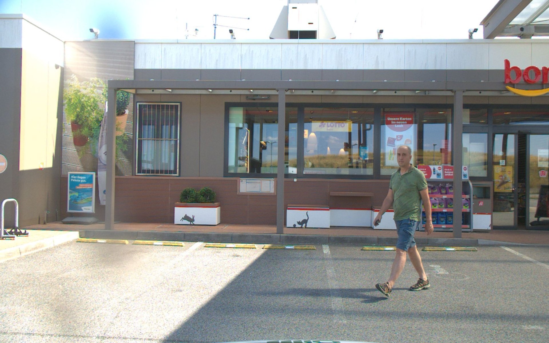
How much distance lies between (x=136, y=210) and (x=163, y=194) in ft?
2.52

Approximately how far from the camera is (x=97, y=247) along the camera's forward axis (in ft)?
28.5

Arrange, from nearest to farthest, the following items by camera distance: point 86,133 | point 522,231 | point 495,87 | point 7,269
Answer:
1. point 7,269
2. point 495,87
3. point 522,231
4. point 86,133

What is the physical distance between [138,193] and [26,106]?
308cm

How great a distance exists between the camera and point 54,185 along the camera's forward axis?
36.6 ft

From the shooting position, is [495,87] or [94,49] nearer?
[495,87]

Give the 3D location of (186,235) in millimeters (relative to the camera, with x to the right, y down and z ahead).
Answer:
(-1929, 1322, 9643)

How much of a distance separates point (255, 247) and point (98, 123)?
217 inches

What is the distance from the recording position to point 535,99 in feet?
36.2

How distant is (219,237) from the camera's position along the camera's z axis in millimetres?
9608

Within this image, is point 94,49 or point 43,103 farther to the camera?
point 94,49

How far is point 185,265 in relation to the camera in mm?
7193

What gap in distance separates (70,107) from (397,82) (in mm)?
8120

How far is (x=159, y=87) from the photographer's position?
9.85 metres

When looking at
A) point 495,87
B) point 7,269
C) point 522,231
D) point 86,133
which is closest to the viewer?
point 7,269

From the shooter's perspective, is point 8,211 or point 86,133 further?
point 86,133

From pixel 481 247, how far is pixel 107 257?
6.81 meters

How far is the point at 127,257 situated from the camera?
7718 millimetres

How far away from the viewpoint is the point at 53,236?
28.6 ft

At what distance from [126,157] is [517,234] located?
9.27m

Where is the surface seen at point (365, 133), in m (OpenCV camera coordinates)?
(3.42, -1.33, 18.32)

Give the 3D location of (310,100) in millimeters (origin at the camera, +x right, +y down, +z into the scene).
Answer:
(760, -1601, 11305)

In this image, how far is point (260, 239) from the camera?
947cm
